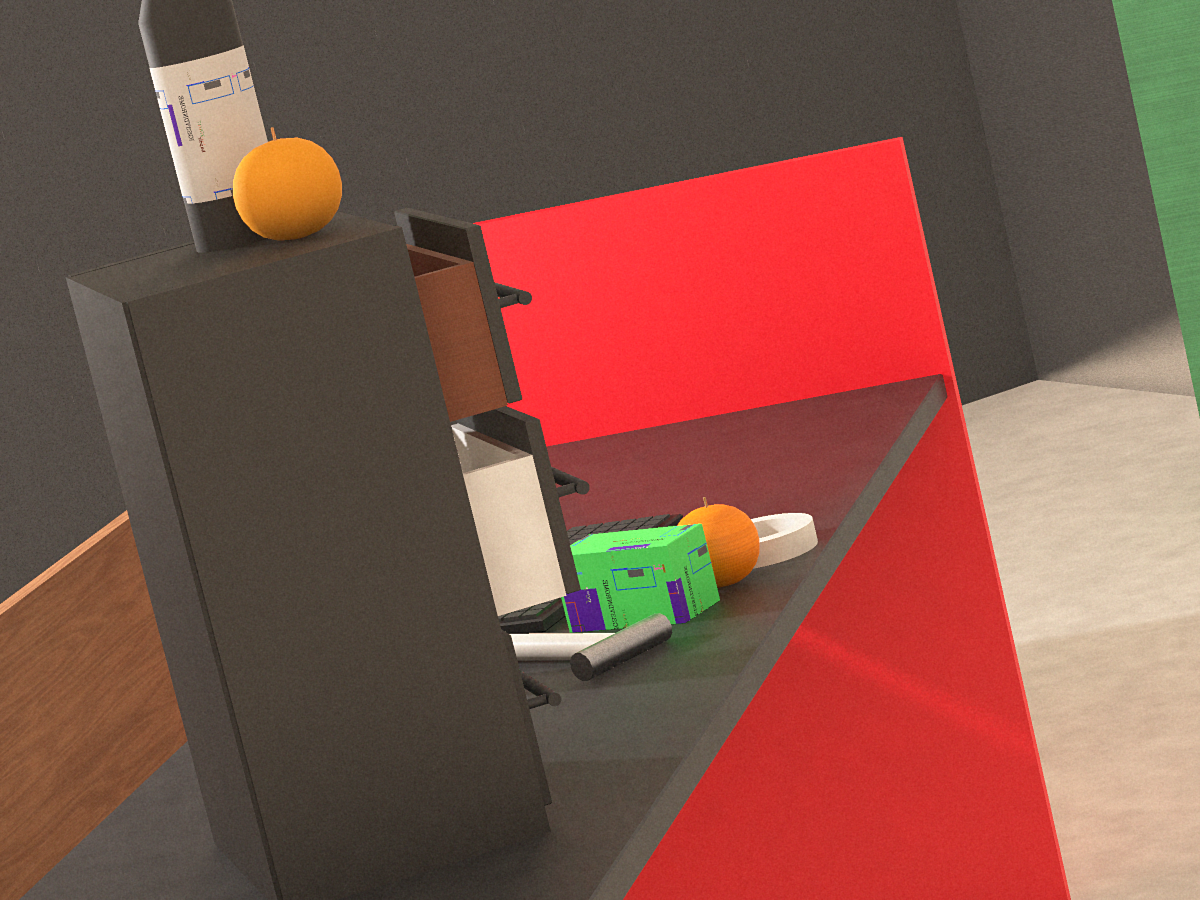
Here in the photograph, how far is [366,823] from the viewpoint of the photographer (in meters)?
3.067

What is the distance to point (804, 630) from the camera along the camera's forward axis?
4.670 m

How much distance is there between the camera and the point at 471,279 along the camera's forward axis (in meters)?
3.065

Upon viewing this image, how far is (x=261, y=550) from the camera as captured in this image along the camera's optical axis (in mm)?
3018

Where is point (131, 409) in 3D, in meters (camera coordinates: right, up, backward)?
(-0.360, 0.031, -3.075)

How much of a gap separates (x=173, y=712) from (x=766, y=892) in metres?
0.883

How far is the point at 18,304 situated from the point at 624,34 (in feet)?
4.084

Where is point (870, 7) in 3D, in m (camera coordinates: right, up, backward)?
(0.508, 0.832, -7.519)

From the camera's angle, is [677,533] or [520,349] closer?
[677,533]

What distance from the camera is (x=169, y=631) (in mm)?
3213

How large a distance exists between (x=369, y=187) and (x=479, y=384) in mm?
4067

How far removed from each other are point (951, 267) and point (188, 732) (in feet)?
14.820

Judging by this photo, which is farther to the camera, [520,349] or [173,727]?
[520,349]

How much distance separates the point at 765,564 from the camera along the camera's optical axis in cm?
382.5

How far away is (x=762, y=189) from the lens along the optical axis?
4.555 m

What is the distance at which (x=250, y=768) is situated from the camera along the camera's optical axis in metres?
3.035

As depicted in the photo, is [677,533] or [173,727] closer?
[677,533]

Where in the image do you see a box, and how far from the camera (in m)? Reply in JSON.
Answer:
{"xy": [640, 578], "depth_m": 3.685}
